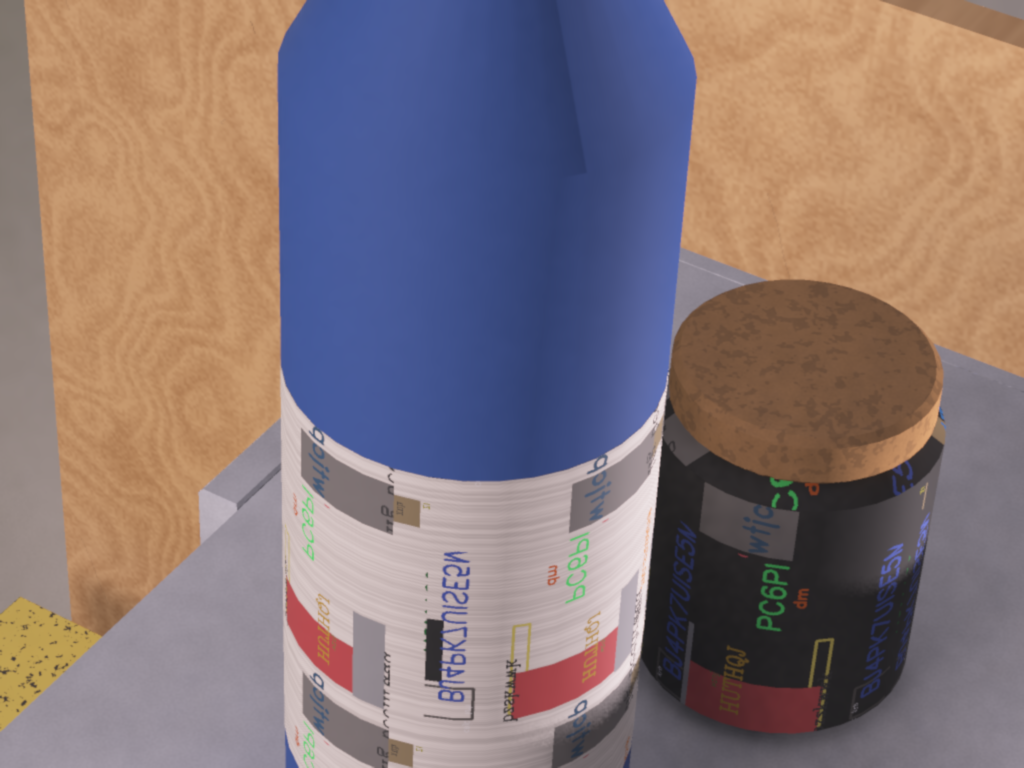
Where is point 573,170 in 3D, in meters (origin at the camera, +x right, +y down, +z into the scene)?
(0.012, -0.042, 0.559)

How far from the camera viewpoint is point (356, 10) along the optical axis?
0.562 m

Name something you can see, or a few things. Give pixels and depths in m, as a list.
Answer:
- jar (792,505): 0.708 m

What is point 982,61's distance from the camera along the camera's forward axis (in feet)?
3.624

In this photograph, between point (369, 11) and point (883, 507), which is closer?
point (369, 11)

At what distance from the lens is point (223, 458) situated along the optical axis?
148.8cm

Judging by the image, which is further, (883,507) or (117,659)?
(117,659)

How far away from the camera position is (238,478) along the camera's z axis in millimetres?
839

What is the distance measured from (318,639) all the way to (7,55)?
3.156m

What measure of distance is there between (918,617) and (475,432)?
24.9 cm

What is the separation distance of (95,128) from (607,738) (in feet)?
2.593

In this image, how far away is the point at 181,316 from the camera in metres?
1.445

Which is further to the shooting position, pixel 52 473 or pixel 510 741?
pixel 52 473

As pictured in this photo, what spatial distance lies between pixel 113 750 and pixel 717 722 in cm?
16.3

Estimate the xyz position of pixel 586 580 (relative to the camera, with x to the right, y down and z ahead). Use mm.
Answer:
(17, 44, 634)

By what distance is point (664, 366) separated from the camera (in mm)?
624

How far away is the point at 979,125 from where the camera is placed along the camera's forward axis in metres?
1.121

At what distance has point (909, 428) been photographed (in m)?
0.707
